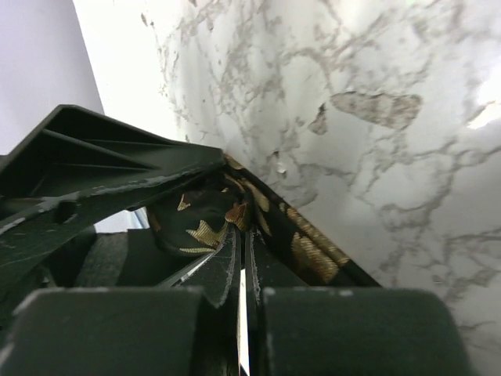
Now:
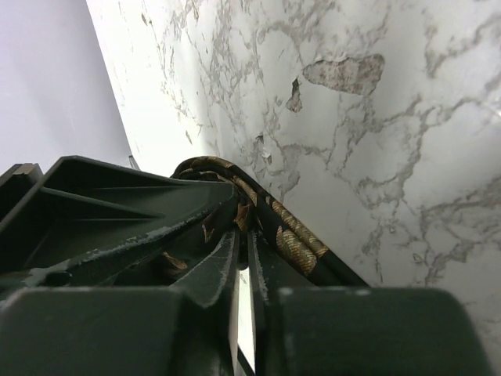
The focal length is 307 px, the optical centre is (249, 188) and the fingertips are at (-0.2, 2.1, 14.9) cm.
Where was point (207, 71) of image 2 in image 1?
[217, 82]
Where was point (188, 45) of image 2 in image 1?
[197, 53]
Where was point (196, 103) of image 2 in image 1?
[201, 110]
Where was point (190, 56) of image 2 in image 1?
[199, 64]
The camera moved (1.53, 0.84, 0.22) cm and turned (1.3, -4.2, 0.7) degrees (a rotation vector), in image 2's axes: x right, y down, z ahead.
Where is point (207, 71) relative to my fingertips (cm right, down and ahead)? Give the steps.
Match in image 1: (217, 82)
Lens distortion: small
Without the rotation = (217, 82) rotated by (-1.3, 4.2, -0.7) degrees = (239, 91)
Parallax in x = 239 − 207 = 32 px
Pixels from centre = 239 − 249 = -10 px
Depth = (focal length × move right − pixels from centre × move ahead) ÷ parallax = (307 × 1.53 − (-10) × 0.22) ÷ 32 = (469.71 − (-2.2)) ÷ 32 = 471.91 ÷ 32 = 14.7 cm
Right of the camera = (x − centre x) × depth ÷ focal length = (207 − 249) × 14.7 ÷ 307 = -2.0 cm
Down from the camera = (y − centre y) × depth ÷ focal length = (71 − 188) × 14.7 ÷ 307 = -5.6 cm
From the fingertips = (right, down, depth) − fingertips = (-2.0, -5.6, 14.7) − (-0.2, 2.1, 14.9) = (-1.8, -7.7, -0.2) cm
Between the fingers? no
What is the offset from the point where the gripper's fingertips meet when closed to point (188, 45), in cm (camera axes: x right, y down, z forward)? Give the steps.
Match in image 1: (197, 53)
Lens distortion: small
Without the rotation = (197, 53) rotated by (-1.3, 4.2, -0.7) degrees = (219, 63)
Parallax in x = 219 − 188 = 31 px
Pixels from centre = 219 − 249 = -30 px
Depth = (focal length × move right − pixels from centre × move ahead) ÷ parallax = (307 × 1.53 − (-30) × 0.22) ÷ 31 = (469.71 − (-6.6)) ÷ 31 = 476.31 ÷ 31 = 15.4 cm
Right of the camera = (x − centre x) × depth ÷ focal length = (188 − 249) × 15.4 ÷ 307 = -3.1 cm
Down from the camera = (y − centre y) × depth ÷ focal length = (45 − 188) × 15.4 ÷ 307 = -7.2 cm
From the fingertips = (right, down, depth) − fingertips = (-3.1, -7.2, 15.4) − (-0.2, 2.1, 14.9) = (-2.9, -9.3, 0.5) cm
Between the fingers? no
